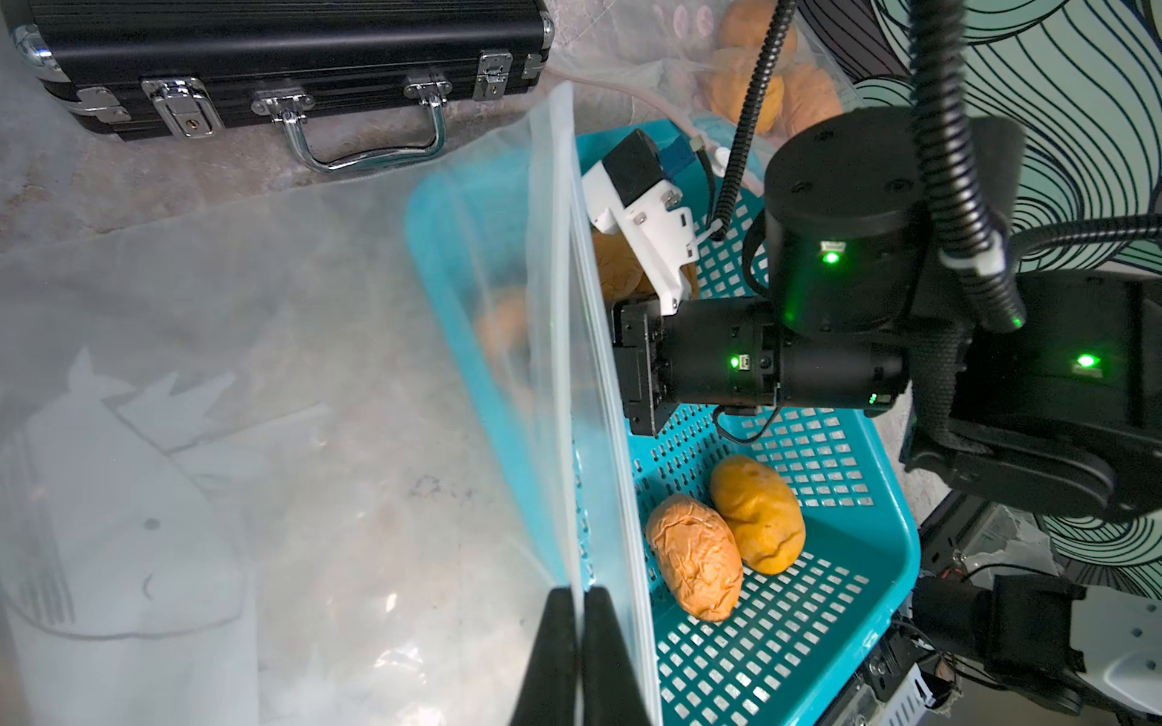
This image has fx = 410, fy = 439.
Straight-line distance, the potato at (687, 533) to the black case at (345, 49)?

15.0 inches.

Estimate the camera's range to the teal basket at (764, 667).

10.5 inches.

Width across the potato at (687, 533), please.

2.3 inches.

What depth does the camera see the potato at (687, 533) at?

11.8 inches.

